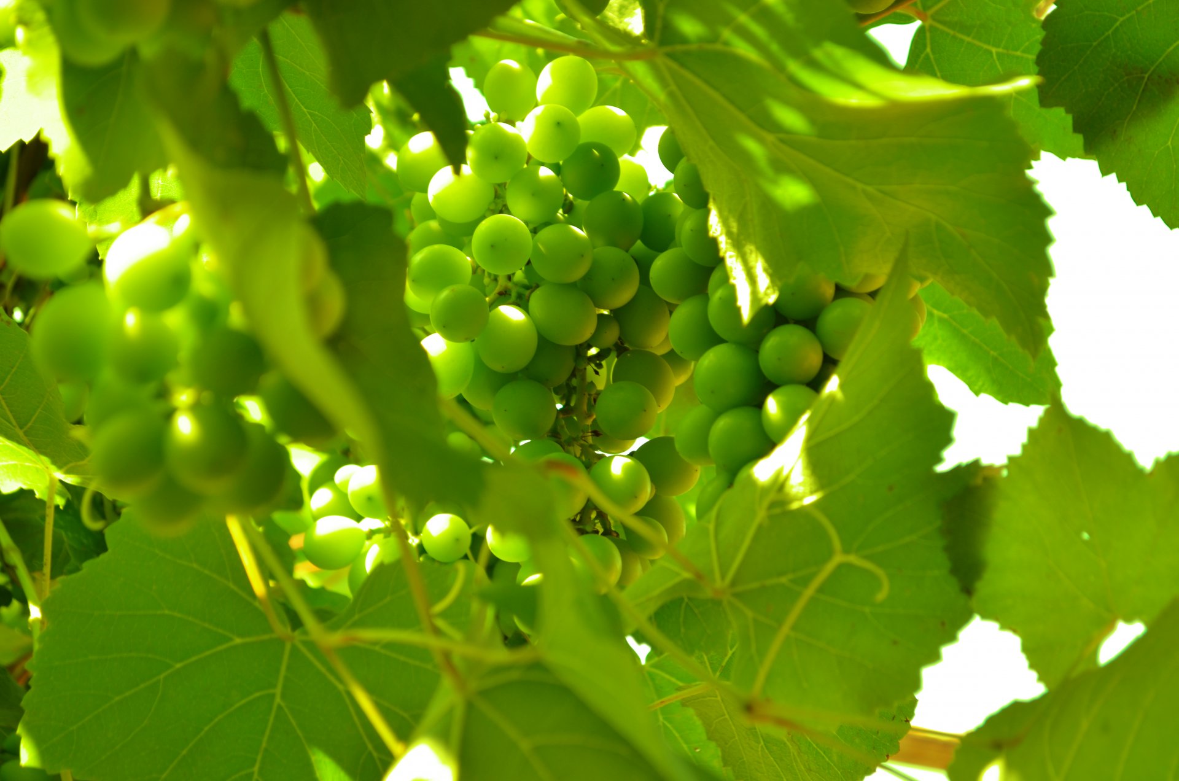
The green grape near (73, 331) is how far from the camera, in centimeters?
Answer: 23.9cm
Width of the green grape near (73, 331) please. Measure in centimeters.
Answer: 1.6cm
